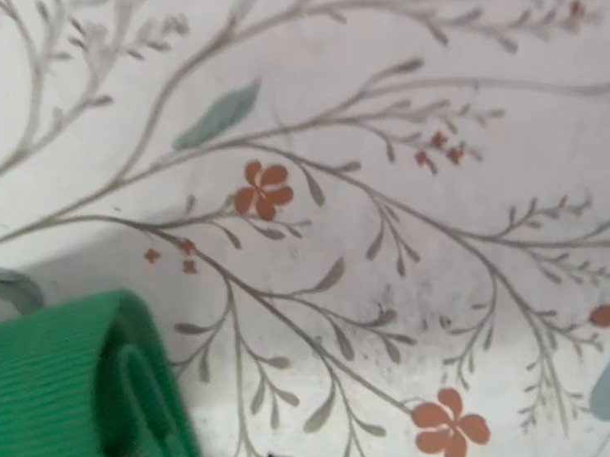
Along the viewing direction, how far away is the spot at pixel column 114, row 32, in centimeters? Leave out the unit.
14.3
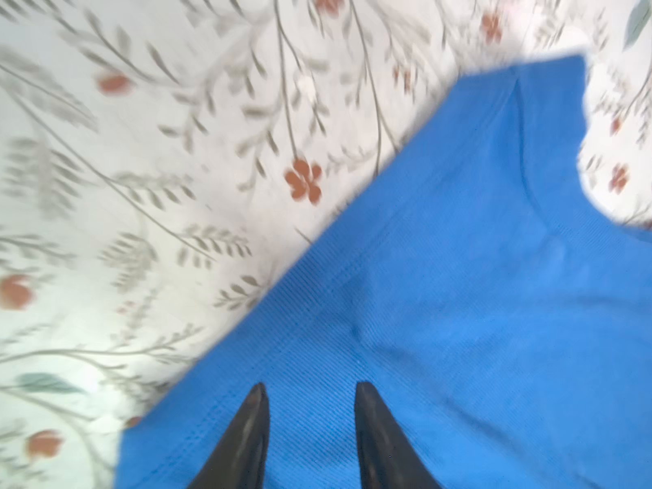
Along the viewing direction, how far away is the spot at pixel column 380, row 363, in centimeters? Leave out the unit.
14.0
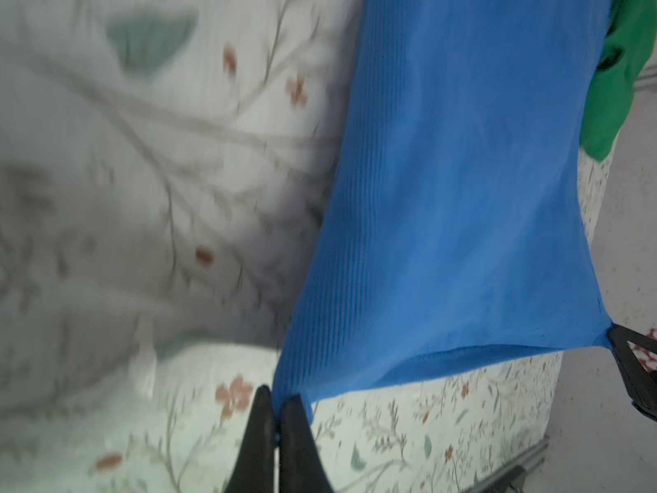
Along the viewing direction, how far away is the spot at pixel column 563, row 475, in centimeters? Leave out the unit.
66.0
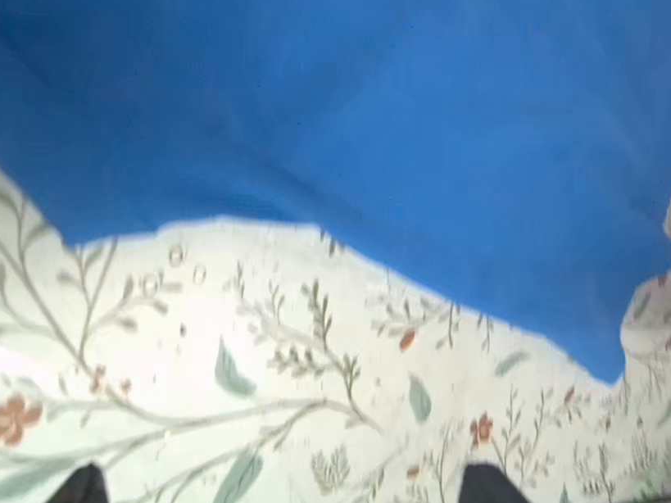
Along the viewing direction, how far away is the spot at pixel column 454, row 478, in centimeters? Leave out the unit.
31.8
